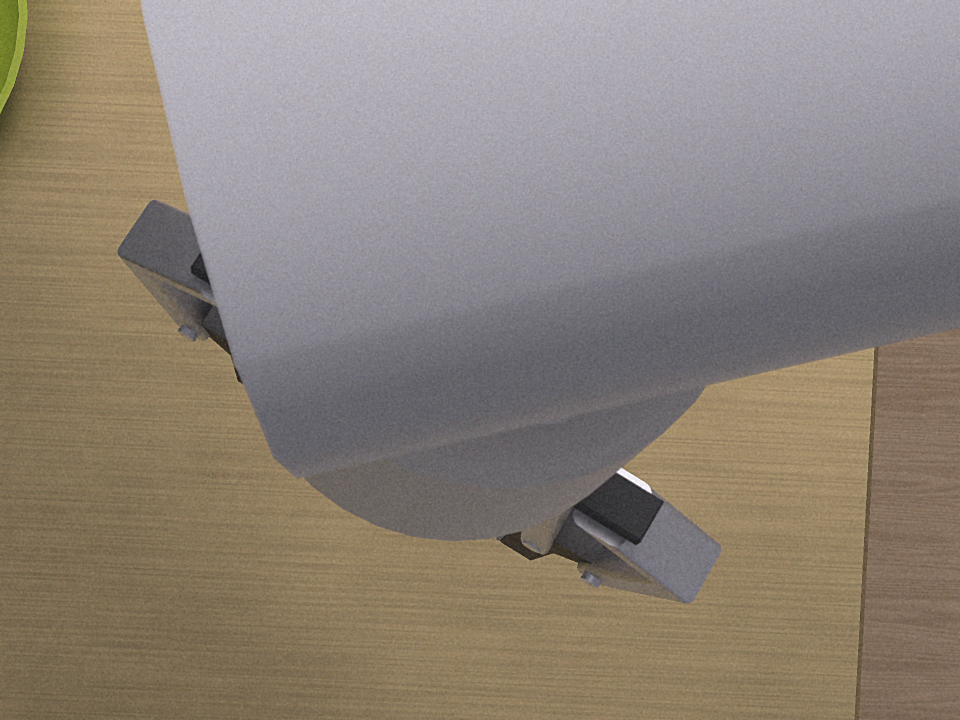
[request] Camera-to-surface at (828, 370) range?
(A) 18.6cm
(B) 37.0cm
(C) 73.6cm
[reply] C
[request] Camera-to-surface at (378, 67) range?
(A) 35.4cm
(B) 9.5cm
(C) 18.3cm
(D) 68.4cm
[reply] C
[request] Camera-to-surface at (611, 502) range?
(A) 5.6cm
(B) 39.9cm
(C) 10.8cm
(D) 20.7cm
[reply] B
[request] Camera-to-surface at (11, 84) range?
(A) 69.8cm
(B) 31.9cm
(C) 153.0cm
[reply] A
[request] Camera-to-surface at (658, 587) range?
(A) 41.4cm
(B) 75.5cm
(C) 12.5cm
(D) 22.7cm
[reply] A
[request] Camera-to-surface at (599, 336) range?
(A) 19.9cm
(B) 37.4cm
[reply] A
[request] In three-dimensional space, how far apart are the surface at (11, 84) and the surface at (611, 502)?
(A) 37.5cm
(B) 73.0cm
(C) 277.1cm
(D) 142.3cm
[reply] A
[request] distance from the surface at (658, 587) to the surface at (614, 623)?
(A) 33.0cm
(B) 81.0cm
(C) 51.7cm
[reply] A
